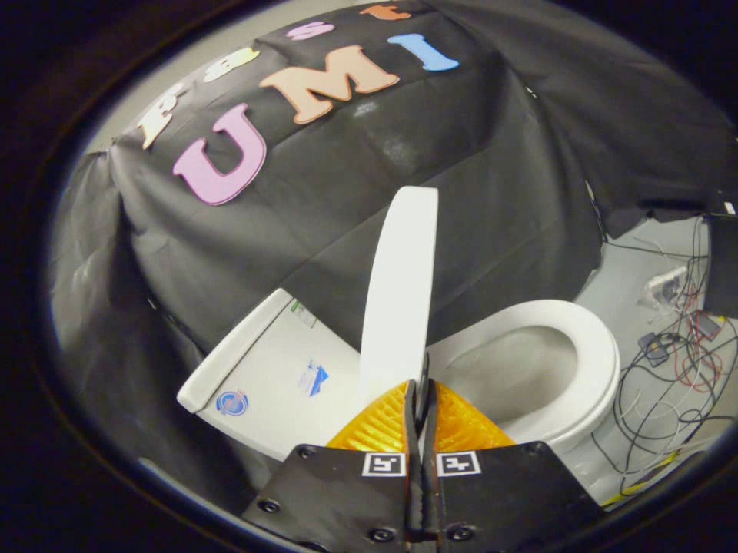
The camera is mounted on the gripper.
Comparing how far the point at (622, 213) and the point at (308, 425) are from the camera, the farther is the point at (622, 213).
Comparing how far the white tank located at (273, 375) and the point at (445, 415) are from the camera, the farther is the white tank located at (273, 375).
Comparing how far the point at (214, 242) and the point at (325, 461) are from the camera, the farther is the point at (214, 242).
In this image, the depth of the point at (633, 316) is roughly 41.0 centimetres.
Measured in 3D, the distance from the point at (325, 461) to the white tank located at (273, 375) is 30.7 centimetres.
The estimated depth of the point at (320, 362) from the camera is 40.3 centimetres.
